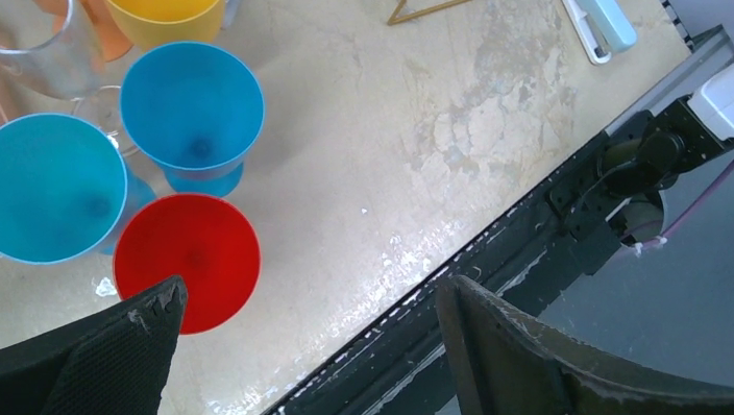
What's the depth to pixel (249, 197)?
0.434 m

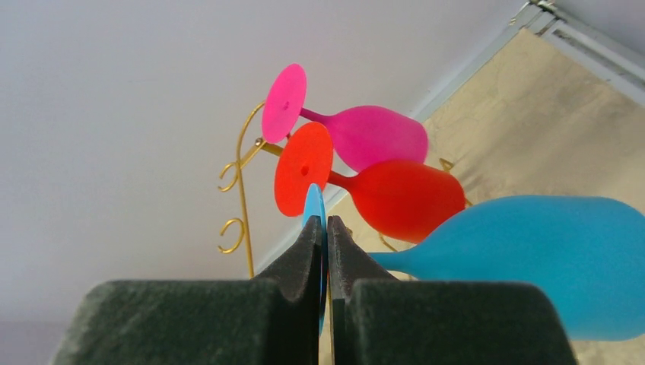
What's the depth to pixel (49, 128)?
0.440 m

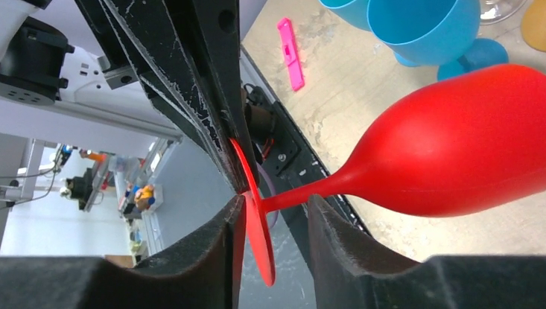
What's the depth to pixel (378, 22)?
0.301 m

